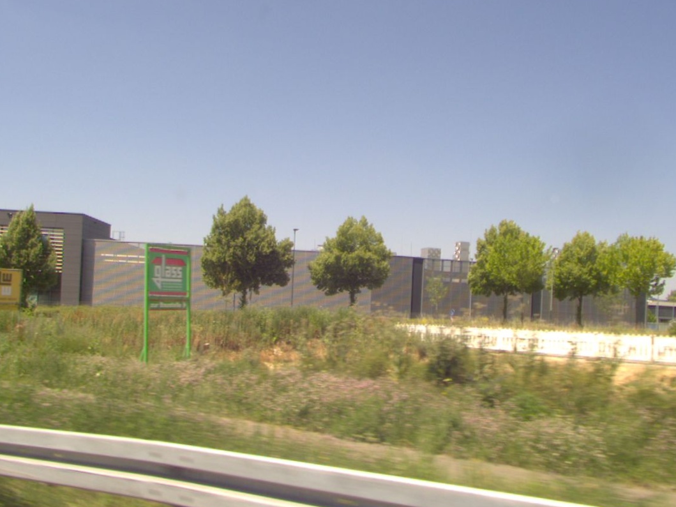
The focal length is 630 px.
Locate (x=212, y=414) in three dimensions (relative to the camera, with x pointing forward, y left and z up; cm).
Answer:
(1321, 269, -332)

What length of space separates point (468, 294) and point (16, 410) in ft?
234

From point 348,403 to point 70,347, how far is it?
32.2 ft

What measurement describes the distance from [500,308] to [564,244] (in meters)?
9.76

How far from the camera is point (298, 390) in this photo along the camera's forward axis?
1289 cm

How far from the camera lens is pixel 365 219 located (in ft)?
193

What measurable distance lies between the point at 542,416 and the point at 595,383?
134 cm

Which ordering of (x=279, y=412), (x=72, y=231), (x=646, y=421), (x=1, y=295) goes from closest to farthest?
(x=646, y=421), (x=279, y=412), (x=1, y=295), (x=72, y=231)

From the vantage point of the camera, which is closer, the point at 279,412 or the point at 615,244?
the point at 279,412

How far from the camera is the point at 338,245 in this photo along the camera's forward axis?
57630 millimetres

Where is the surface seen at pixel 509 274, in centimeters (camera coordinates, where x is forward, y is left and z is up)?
(6133, -1656, -201)

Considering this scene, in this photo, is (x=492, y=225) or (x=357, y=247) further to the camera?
(x=492, y=225)

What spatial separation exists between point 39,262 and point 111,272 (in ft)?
67.9

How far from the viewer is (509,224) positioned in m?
64.6

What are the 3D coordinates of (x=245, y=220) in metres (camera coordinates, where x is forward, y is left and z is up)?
(53.65, 7.93, 2.68)

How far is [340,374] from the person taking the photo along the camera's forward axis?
13626 mm

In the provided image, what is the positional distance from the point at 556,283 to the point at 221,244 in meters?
35.2

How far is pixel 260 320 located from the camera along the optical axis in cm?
3782

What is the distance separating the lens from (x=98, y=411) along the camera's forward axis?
7061 millimetres

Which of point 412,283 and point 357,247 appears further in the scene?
point 412,283

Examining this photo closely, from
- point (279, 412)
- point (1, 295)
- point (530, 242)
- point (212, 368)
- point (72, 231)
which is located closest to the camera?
point (279, 412)

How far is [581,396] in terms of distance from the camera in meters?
10.9

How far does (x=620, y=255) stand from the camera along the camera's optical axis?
63.4 metres
